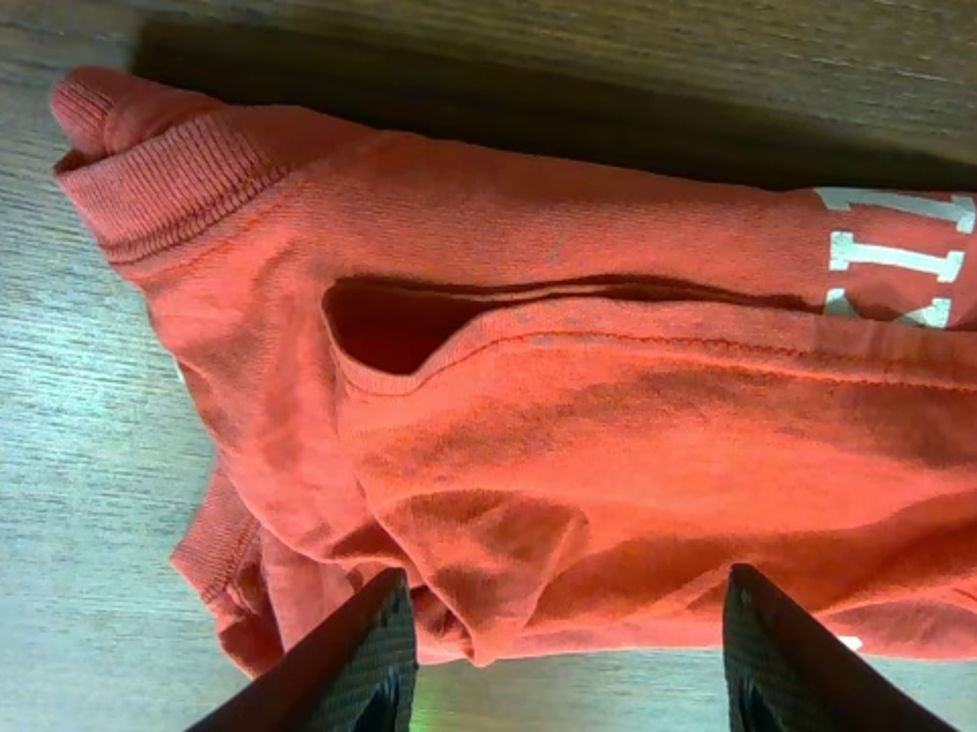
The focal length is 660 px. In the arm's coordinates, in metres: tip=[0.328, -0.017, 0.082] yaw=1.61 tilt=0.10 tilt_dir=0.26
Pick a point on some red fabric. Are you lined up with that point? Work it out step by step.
Red fabric: pixel (564, 389)
Where the gripper would land: (566, 386)
Gap right in the picture ≈ -0.001 m
Gap up in the picture ≈ -0.001 m
Picture right, in the arm's axes = (cos(yaw), sin(yaw)) = (cos(1.61), sin(1.61)) = (-0.039, 0.999)
Picture up, in the arm's axes = (-sin(yaw), cos(yaw)) = (-0.999, -0.039)
Move = gap right × picture right + gap up × picture up = -0.001 × (-0.039, 0.999) + (-0.001) × (-0.999, -0.039) = (0.001, -0.001) m
Goal = tip + move = (0.328, -0.017) + (0.001, -0.001) = (0.329, -0.018) m
Distance to move = √(0.001² + (-0.001)²) = 0.001 m
Lined up (within 0.02 m)? 0.001 < 0.02, so yes
